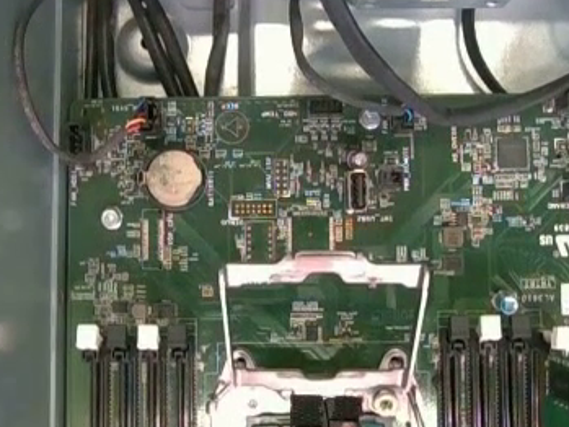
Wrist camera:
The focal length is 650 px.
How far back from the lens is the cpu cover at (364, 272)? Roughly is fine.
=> 23 centimeters
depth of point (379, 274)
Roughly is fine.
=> 23 centimeters
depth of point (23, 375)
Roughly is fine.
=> 21 centimeters
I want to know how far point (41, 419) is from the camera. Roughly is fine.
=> 22 centimeters
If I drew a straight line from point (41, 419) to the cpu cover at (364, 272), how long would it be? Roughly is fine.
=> 12 centimeters
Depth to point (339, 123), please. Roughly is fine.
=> 24 centimeters
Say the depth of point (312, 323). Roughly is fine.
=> 23 centimeters
